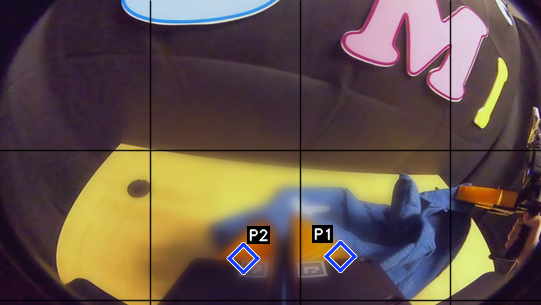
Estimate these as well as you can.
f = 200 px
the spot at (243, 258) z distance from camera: 8.8 cm
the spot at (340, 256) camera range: 8.4 cm
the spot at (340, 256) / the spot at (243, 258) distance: 5.1 cm
